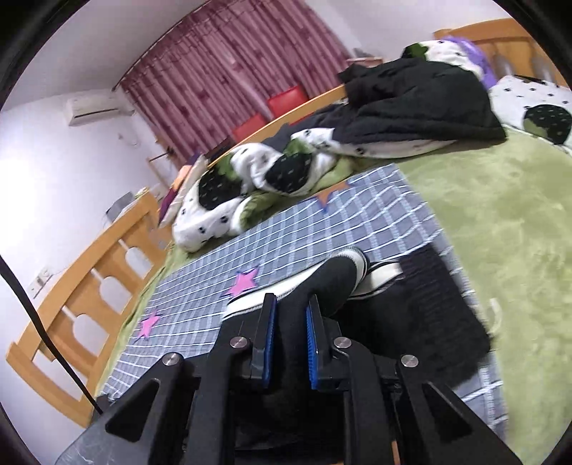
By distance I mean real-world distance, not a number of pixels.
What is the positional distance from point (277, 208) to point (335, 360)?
0.689 metres

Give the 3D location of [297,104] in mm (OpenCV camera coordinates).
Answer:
(67, -1344, 1844)

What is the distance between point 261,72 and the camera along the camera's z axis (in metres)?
1.772

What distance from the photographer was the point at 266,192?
0.707 m

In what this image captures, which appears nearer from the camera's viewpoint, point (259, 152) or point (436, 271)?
point (436, 271)

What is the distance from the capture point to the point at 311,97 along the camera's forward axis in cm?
196.6

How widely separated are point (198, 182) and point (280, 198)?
31.2 centimetres

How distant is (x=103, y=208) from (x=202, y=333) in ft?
6.006

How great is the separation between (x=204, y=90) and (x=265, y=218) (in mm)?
2140

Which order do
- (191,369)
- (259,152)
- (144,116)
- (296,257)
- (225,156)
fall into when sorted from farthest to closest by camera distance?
1. (144,116)
2. (225,156)
3. (259,152)
4. (296,257)
5. (191,369)

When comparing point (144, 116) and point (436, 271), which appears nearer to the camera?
point (436, 271)

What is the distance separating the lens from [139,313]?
0.788 metres

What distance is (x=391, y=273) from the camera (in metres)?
0.226

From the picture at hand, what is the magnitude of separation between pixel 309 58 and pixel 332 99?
1.541m

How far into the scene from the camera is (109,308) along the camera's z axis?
2.357ft

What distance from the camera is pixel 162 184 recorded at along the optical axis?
2128 mm

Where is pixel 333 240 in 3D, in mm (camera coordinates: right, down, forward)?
(86, -7, 437)

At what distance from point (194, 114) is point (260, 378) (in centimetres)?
269.5

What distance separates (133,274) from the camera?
931mm

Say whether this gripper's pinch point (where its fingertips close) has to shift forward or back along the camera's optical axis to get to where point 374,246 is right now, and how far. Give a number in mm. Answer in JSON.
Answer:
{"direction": "forward", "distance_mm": 231}

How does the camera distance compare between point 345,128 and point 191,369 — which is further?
point 345,128

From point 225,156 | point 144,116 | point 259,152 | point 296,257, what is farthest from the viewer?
point 144,116

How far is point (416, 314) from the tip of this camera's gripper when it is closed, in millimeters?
132

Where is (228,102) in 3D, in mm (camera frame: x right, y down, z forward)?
(-667, -1520, 1971)

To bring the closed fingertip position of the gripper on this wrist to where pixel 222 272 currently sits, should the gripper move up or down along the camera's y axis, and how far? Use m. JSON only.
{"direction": "down", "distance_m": 0.045}

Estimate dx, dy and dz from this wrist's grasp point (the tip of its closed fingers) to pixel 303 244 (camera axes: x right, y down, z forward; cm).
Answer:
(2.8, -3.5, 35.2)

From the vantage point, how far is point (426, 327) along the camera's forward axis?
6.44 inches
